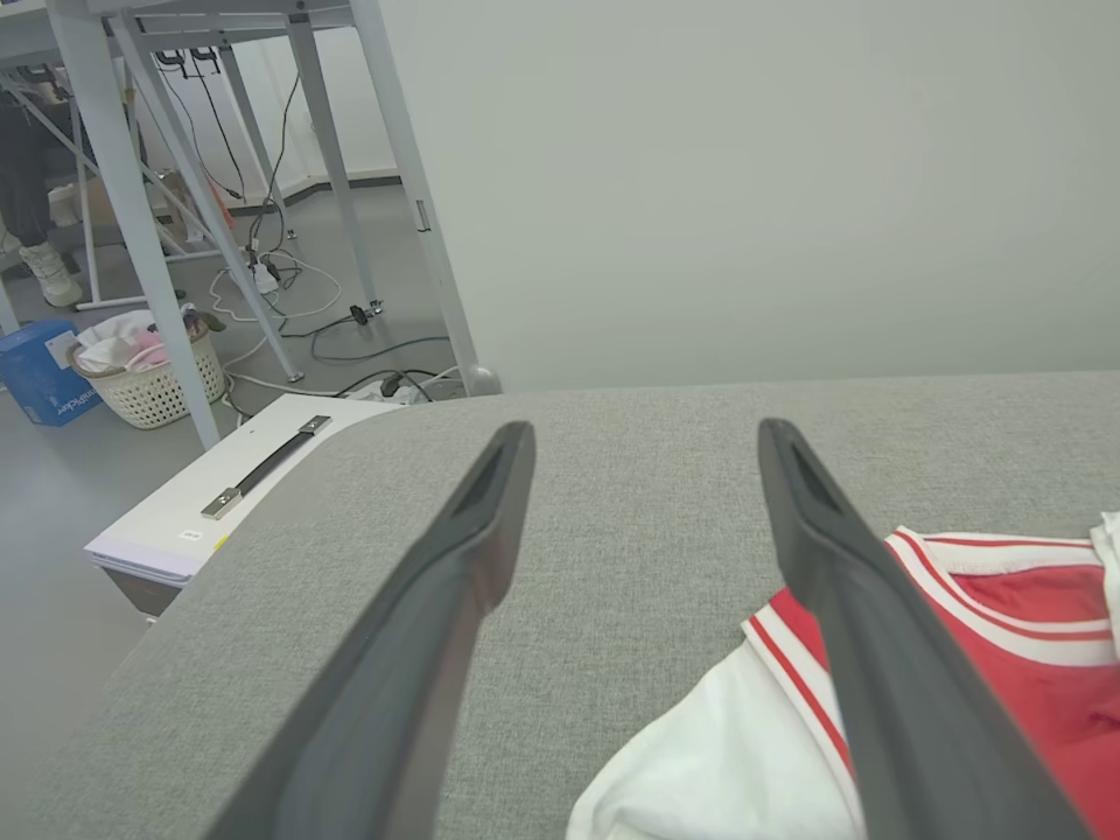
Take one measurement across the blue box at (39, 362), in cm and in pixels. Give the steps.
True span ≈ 21.1 cm
Edges: (22, 328), (68, 420)
Span in the image = sqrt((68 - 22)^2 + (420 - 328)^2) = 103 px
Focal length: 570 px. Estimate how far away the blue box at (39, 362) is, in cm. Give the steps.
Depth = focal length * true span / span in the image = 570 * 21.1 / 103 = 116.8 cm
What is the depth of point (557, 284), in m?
0.638
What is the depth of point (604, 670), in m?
0.240
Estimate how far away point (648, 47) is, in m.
0.488
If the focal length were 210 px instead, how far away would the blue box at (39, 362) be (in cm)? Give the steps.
Depth = focal length * true span / span in the image = 210 * 21.1 / 103 = 43.0 cm
